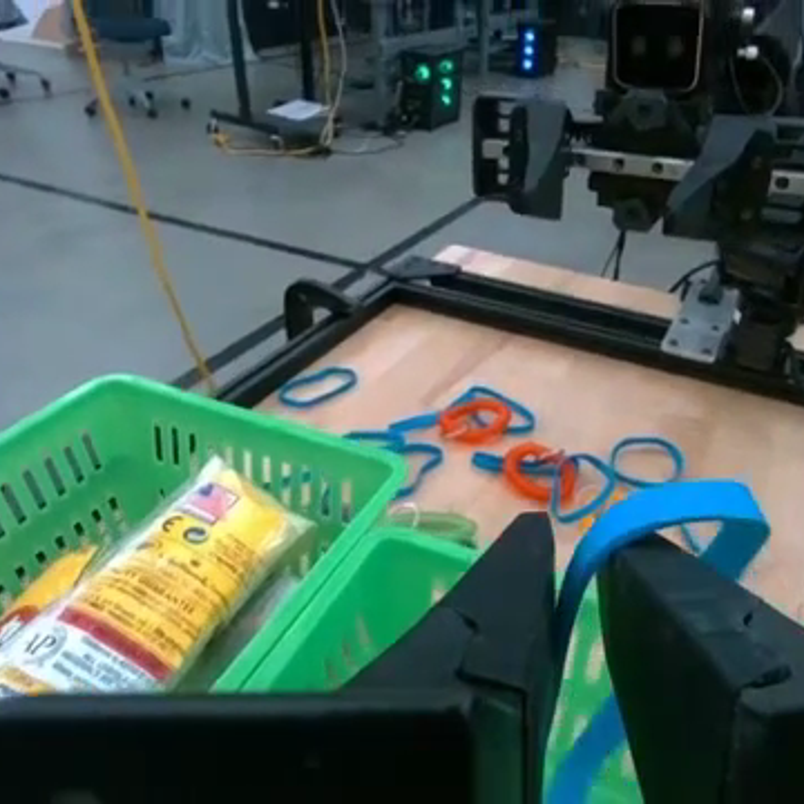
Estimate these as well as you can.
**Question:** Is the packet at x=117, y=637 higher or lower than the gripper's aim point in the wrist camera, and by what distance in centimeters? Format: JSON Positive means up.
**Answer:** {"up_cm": -4.1}

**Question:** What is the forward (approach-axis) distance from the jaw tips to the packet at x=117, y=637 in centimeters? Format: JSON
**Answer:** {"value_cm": 2.8}

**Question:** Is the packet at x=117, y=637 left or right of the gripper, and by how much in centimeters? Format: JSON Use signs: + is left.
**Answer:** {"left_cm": 9.2}

